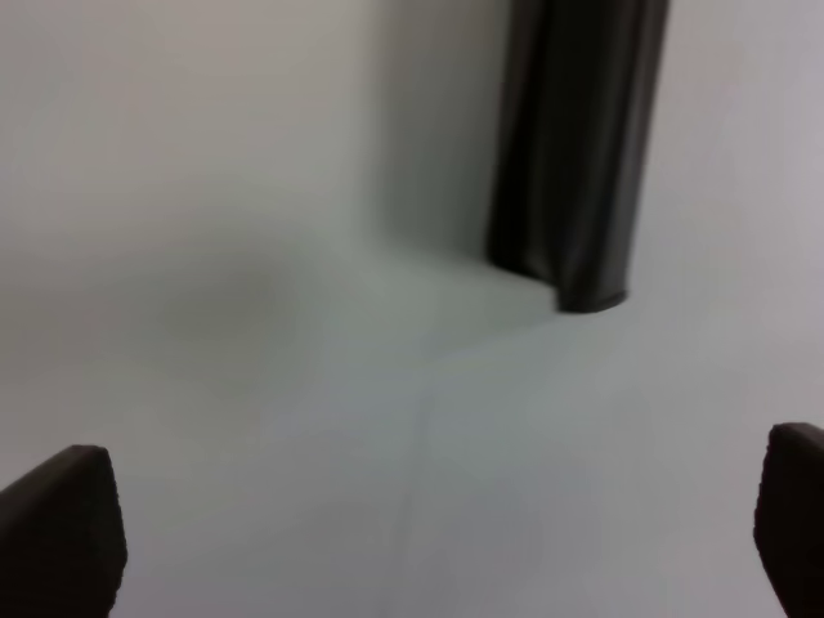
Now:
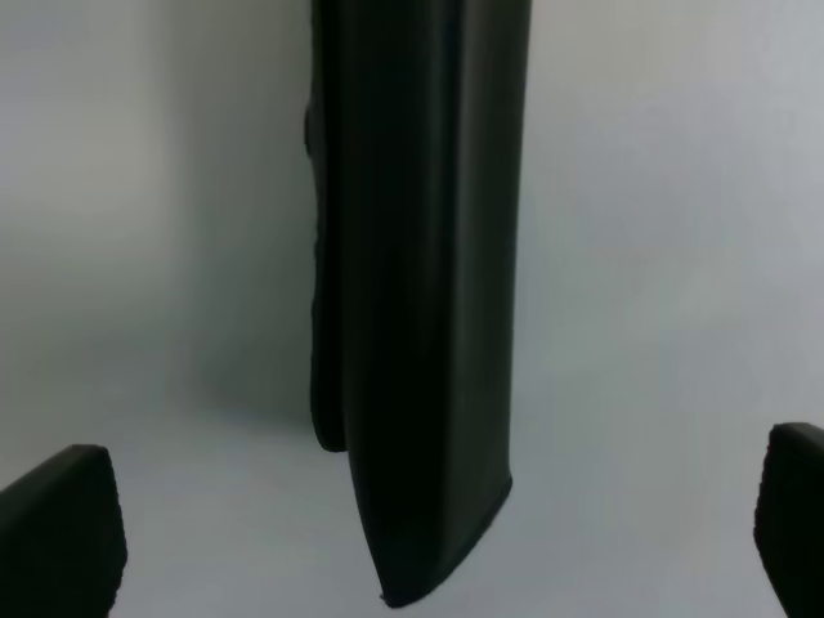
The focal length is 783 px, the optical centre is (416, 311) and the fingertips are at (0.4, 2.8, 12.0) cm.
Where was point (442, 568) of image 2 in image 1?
[594, 303]
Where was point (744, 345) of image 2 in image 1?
out of view
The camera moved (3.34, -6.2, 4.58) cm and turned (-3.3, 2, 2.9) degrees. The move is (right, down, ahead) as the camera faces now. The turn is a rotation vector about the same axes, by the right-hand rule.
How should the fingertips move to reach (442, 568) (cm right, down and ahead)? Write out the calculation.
In image 1: (594, 303)
Lens distortion: small
Without the rotation = (594, 303) rotated by (3.3, -2, -2.9) degrees = (564, 250)
Parallax in y = 250 - 568 = -318 px
Pixels from centre = 250 - 311 = -61 px
Depth = (focal length * move down - pixels from centre * move ahead) / parallax = (783 * (-6.2) - (-61) * 4.58) / (-318) = (-4854.6 - (-279.38)) / (-318) = -4575.22 / (-318) = 14.4 cm
Right of the camera = (x - centre x) * depth / focal length = (442 - 416) * 14.4 / 783 = 0.5 cm
Down from the camera = (y - centre y) * depth / focal length = (568 - 311) * 14.4 / 783 = 4.7 cm
Offset = (right, down, depth) - fingertips = (0.5, 4.7, 14.4) - (0.4, 2.8, 12.0) = (0.1, 1.9, 2.4) cm
Between the fingers? no
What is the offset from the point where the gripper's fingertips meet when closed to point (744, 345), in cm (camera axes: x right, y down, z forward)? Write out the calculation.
In image 1: out of view, so can't triangulate
Estimated depth ≈ 19.8 cm
Right of the camera = (x - centre x) * depth / focal length = (744 - 416) * 19.8 / 783 = 8.3 cm
Down from the camera = (y - centre y) * depth / focal length = (345 - 311) * 19.8 / 783 = 0.9 cm
Offset = (right, down, depth) - fingertips = (8.3, 0.9, 19.8) - (0.4, 2.8, 12.0) = (7.9, -1.9, 7.8) cm
Between the fingers? no
